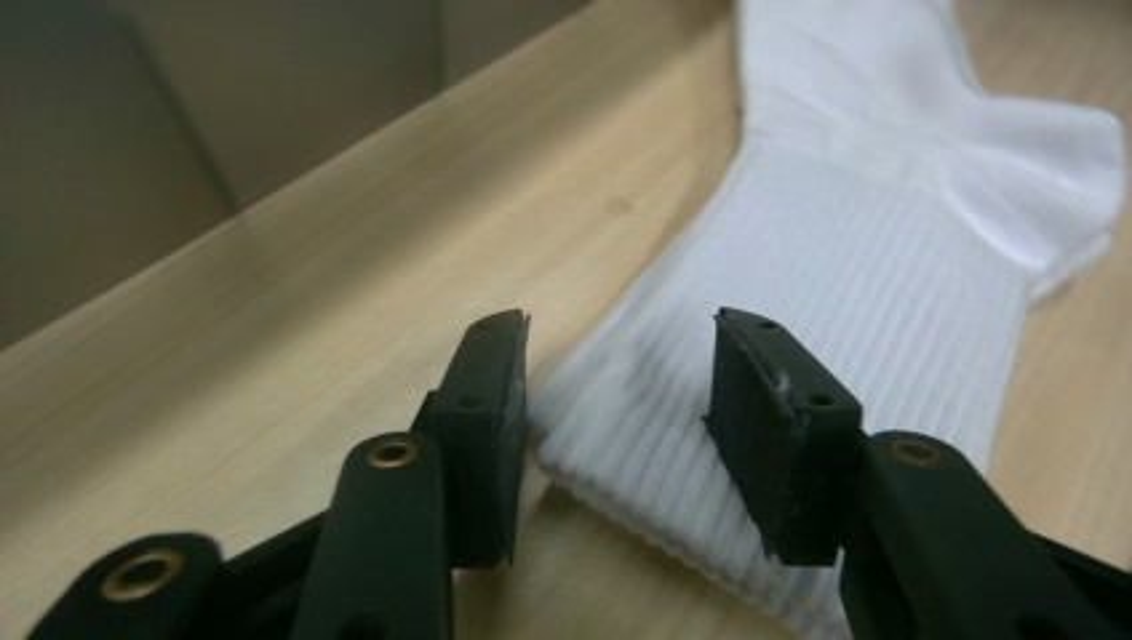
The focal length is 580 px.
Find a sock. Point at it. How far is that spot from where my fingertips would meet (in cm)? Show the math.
Where the fingertips would meet: at (615, 357), depth ≈ 11.4 cm
Sock: at (914, 206), depth ≈ 15.1 cm
Forward = object depth - fingertip depth = 15.1 - 11.4 = 3.7 cm
Right of the fingertips ≈ 8.2 cm
Down from the fingertips ≈ -3.7 cm
Straight-line distance = √(forward² + right² + down²) = √(3.7² + 8.2² + (-3.7)²) = 9.7 cm
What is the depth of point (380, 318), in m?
0.120
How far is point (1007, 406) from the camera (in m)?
0.130
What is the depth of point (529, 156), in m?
0.146
